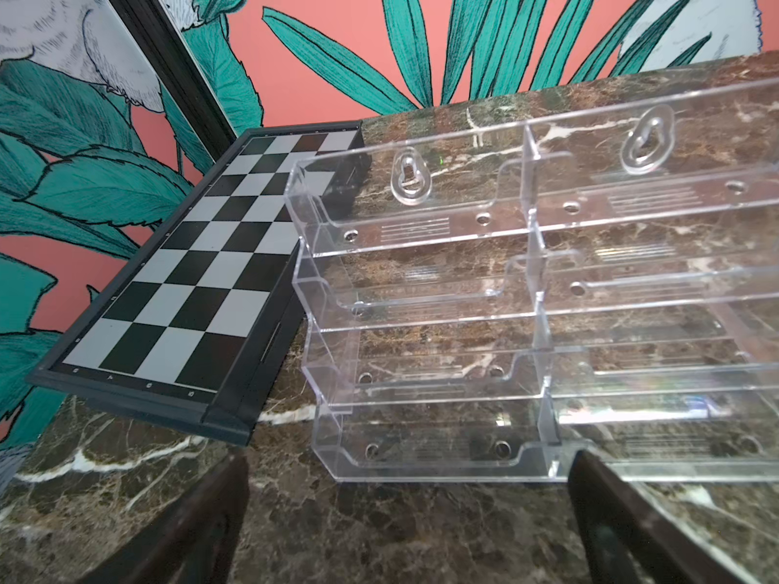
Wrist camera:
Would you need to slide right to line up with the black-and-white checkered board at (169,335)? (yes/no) No
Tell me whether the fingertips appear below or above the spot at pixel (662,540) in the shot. Above
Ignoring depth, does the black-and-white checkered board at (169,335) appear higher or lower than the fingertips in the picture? Higher
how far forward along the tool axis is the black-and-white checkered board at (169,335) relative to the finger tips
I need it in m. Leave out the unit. 0.088
